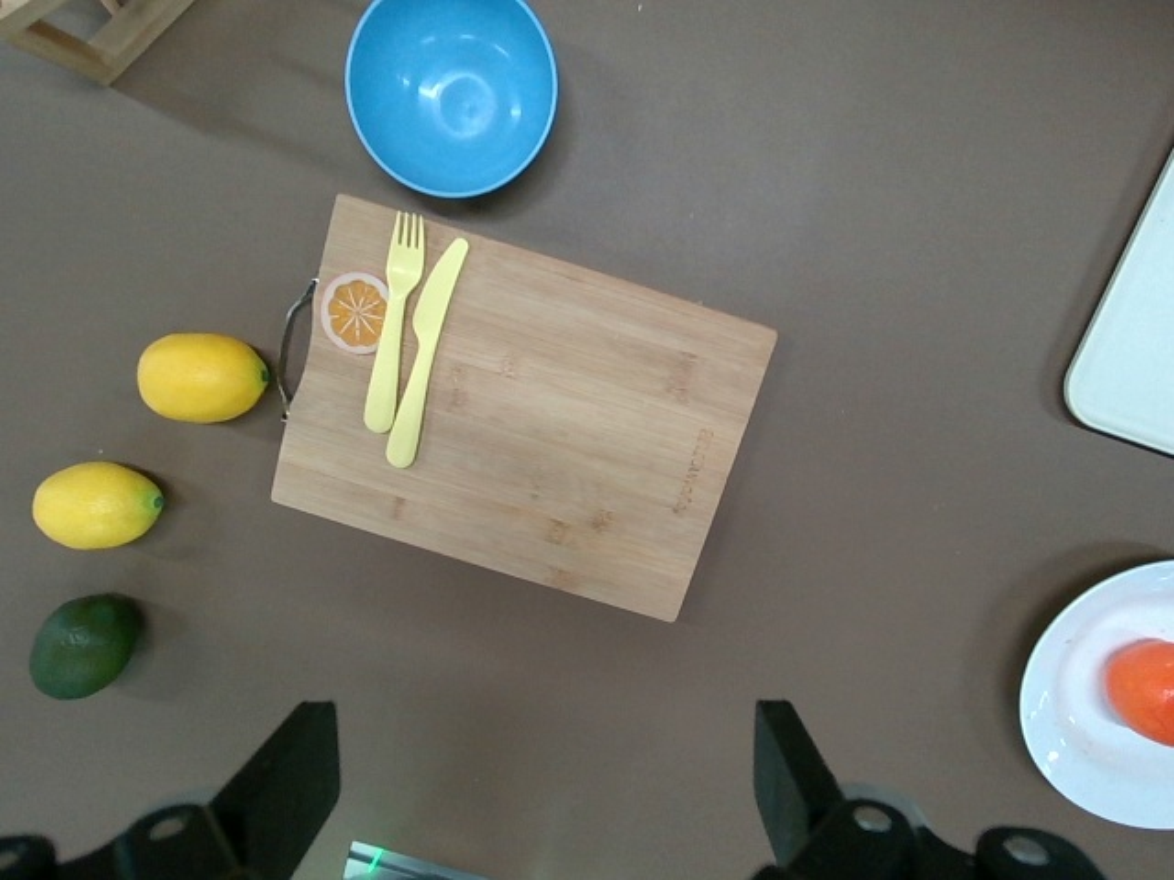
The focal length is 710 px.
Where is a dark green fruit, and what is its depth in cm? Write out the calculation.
Position in the image: (83, 646)
Opposite edges: (63, 699), (103, 595)
Apparent span = sqrt((103 - 63)^2 + (699 - 595)^2) = 111 px
Physical span ≈ 8.0 cm
Distance from the camera = focal length * physical span / apparent span = 710 * 8.0 / 111 = 51.2 cm
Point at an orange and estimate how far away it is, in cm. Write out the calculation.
Position in the image: (353, 310)
Opposite edges: (344, 349), (360, 272)
Apparent span = sqrt((360 - 344)^2 + (349 - 272)^2) = 79 px
Physical span ≈ 5.7 cm
Distance from the camera = focal length * physical span / apparent span = 710 * 5.7 / 79 = 51.2 cm
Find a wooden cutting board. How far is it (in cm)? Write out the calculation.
Position in the image: (593, 395)
Opposite edges: (310, 348), (727, 478)
Apparent span = sqrt((727 - 310)^2 + (478 - 348)^2) = 437 px
Physical span ≈ 32.3 cm
Distance from the camera = focal length * physical span / apparent span = 710 * 32.3 / 437 = 52.5 cm
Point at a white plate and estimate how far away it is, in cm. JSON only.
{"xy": [1103, 765], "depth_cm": 57.9}
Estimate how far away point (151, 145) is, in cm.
51.0
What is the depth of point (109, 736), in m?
0.605
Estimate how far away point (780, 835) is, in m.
0.129
